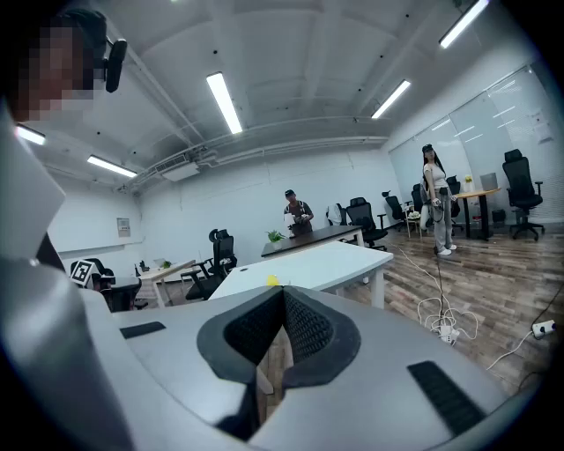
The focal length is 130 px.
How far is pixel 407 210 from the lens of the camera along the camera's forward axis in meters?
2.569

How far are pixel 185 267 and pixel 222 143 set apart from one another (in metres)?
3.042

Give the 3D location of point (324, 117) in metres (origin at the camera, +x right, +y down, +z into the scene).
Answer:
(0.935, -2.354, 2.496)

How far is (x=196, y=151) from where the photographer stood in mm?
2931

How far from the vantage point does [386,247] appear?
2349mm

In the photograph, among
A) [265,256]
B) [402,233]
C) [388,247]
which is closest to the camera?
[265,256]

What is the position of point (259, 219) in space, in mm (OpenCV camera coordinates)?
(-642, -58, 3580)

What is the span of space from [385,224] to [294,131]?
387.9 cm

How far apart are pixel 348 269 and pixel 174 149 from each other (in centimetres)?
459.5

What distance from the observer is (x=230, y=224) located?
3551 millimetres

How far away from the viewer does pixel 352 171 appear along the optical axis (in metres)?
3.669

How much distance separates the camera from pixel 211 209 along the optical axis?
355.7 centimetres

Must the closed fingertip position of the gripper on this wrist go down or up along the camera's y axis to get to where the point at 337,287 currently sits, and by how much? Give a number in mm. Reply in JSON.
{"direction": "down", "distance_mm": 228}

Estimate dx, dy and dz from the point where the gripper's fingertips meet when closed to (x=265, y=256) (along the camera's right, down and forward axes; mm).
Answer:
(-183, 325, 1306)

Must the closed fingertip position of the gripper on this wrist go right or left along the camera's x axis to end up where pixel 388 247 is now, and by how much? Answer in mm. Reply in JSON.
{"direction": "right", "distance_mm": 2133}

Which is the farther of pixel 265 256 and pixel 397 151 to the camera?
pixel 397 151

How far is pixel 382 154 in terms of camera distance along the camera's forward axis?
3.711 m

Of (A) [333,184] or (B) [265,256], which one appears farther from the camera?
(A) [333,184]

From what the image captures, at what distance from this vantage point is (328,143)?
3.260m

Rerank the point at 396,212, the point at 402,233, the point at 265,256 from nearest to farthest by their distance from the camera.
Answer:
1. the point at 265,256
2. the point at 402,233
3. the point at 396,212

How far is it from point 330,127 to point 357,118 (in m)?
1.028

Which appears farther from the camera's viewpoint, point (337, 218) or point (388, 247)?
point (337, 218)

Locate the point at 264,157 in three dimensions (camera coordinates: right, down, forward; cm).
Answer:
(-53.6, -188.6, 365.5)

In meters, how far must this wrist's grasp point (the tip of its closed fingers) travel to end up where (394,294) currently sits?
1.742

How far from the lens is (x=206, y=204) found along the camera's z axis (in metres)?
3.558

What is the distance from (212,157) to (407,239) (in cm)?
499.7

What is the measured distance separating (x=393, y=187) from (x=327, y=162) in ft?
7.875
